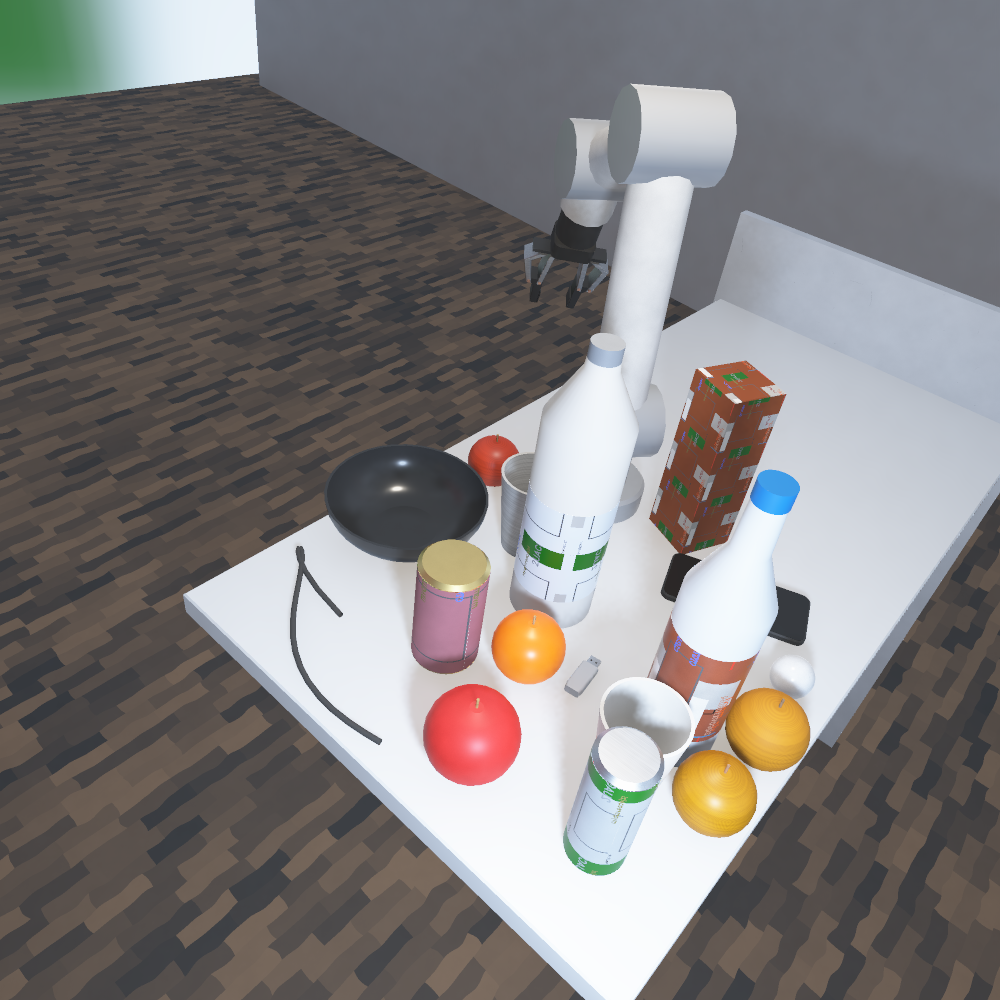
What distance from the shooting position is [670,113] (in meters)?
0.739

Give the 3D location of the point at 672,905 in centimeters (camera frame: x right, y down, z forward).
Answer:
(13.5, 31.8, 65.1)

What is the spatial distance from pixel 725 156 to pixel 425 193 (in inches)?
136.14

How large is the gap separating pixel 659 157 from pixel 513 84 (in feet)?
10.510

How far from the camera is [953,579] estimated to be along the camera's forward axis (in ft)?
7.437

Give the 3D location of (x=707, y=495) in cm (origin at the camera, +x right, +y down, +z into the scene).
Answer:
(22.8, -0.5, 91.1)

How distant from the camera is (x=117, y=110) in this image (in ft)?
14.283

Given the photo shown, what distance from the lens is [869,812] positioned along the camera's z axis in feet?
5.519

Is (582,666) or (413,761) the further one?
(582,666)

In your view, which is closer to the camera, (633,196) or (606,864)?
(606,864)

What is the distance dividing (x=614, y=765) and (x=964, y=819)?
4.871 feet

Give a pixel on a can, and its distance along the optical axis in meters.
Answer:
(449, 605), 0.729 meters

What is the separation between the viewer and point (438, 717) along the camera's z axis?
0.680 metres

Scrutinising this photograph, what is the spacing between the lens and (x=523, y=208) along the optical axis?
3.822 metres

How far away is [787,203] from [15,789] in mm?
2824

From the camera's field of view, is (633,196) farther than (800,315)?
No

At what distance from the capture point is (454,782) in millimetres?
690

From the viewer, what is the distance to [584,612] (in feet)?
2.829
